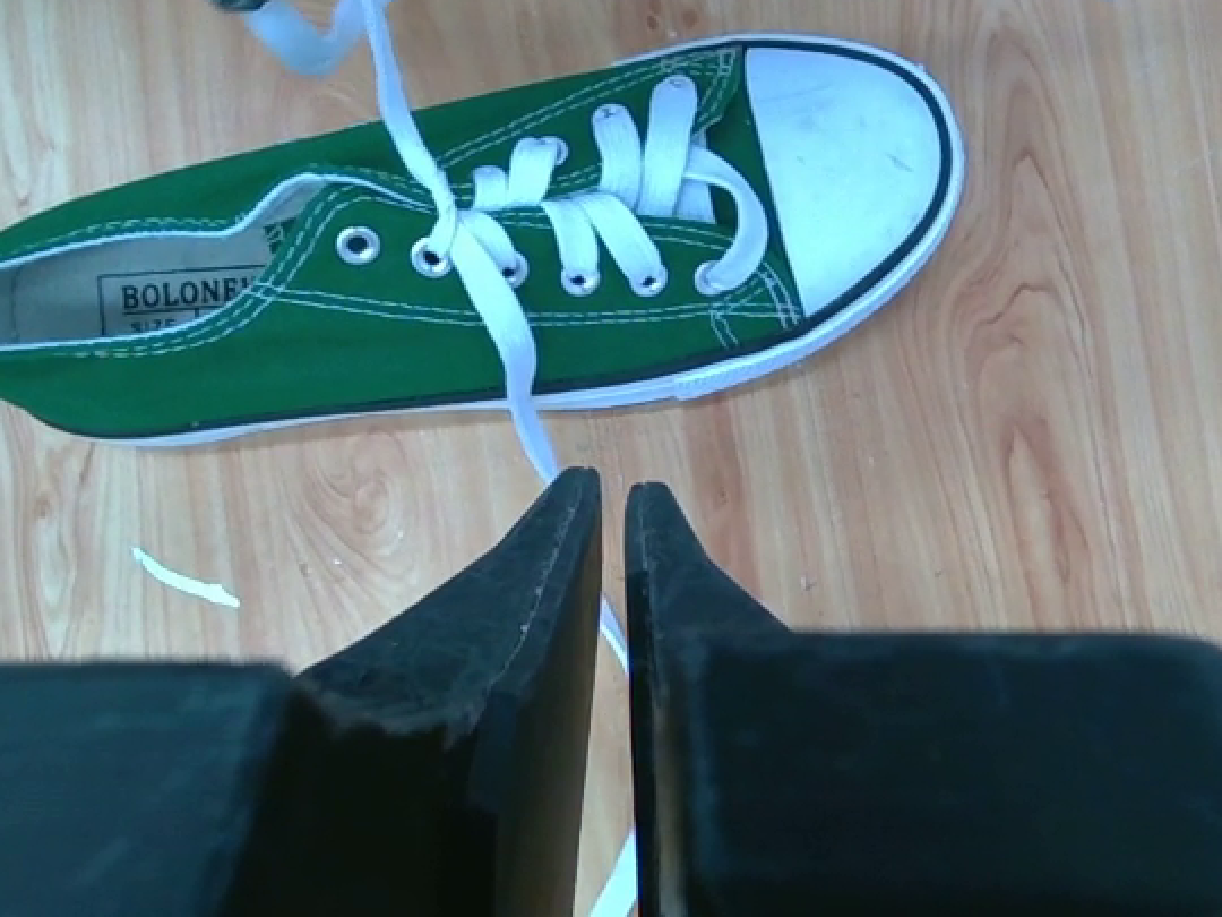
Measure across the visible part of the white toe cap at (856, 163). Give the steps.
Actual size ~ 4.9 cm
Edge pixels: (768, 184), (949, 143)
Apparent size = sqrt((949 - 768)**2 + (184 - 143)**2) = 186 px
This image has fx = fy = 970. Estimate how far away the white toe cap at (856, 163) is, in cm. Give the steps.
Distance from the camera = focal length * actual size / apparent size = 970 * 4.9 / 186 = 25.6 cm
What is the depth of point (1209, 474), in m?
0.29
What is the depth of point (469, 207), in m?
0.23
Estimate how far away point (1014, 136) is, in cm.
29.4
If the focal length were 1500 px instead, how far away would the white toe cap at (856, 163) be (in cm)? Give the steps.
Distance from the camera = focal length * actual size / apparent size = 1500 * 4.9 / 186 = 39.5 cm
